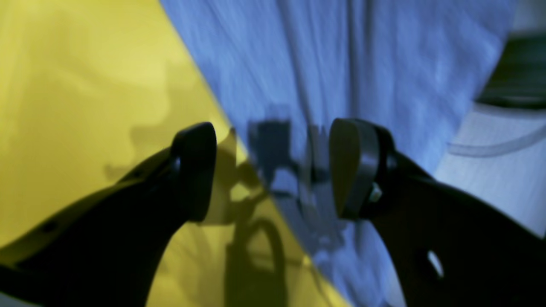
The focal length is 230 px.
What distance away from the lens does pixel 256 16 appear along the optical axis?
0.194 metres

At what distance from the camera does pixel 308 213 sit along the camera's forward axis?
228mm

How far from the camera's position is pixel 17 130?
185 mm

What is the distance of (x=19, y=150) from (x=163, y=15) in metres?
0.163

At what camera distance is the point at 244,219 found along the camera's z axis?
22.3 centimetres

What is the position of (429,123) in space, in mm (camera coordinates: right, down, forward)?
(160, -34, 243)

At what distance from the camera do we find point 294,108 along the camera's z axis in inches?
8.36

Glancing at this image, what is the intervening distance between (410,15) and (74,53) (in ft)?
0.947

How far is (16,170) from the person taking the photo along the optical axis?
190 mm

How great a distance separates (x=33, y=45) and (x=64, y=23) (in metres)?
0.030

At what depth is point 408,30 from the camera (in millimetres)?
216

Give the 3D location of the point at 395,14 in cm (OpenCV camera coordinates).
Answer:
(10.8, -12.9, 21.1)

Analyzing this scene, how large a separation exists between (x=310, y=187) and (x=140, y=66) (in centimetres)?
18.0

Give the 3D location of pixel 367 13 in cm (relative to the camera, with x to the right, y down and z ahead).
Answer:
(8.1, -12.7, 20.6)

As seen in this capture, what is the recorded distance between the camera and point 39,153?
0.190 meters

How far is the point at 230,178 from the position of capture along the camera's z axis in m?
0.215

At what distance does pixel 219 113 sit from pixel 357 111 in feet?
0.426

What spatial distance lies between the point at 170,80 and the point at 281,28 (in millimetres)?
104
